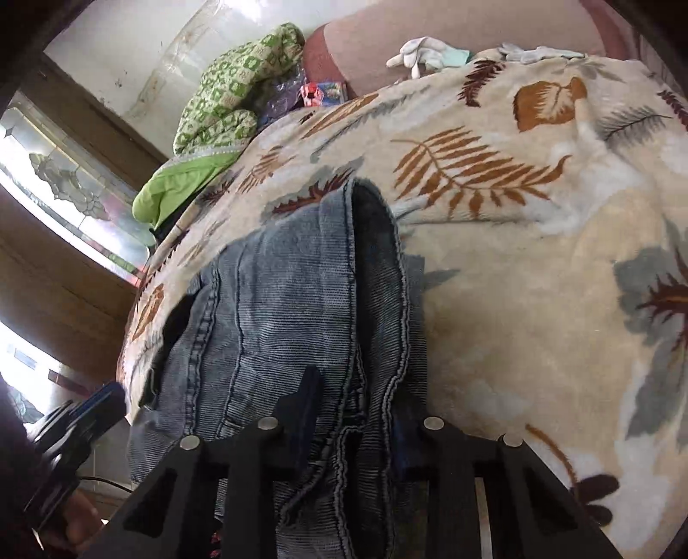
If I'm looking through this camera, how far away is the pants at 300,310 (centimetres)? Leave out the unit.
12.1

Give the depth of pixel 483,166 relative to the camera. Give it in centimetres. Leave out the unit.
17.8

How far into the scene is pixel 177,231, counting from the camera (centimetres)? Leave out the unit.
53.0

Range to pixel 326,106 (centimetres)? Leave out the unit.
46.9

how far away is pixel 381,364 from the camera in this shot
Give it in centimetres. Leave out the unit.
10.7

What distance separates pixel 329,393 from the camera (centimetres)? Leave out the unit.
10.5

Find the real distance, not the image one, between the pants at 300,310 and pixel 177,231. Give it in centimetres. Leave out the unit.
59.8

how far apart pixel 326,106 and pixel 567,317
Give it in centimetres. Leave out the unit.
60.1

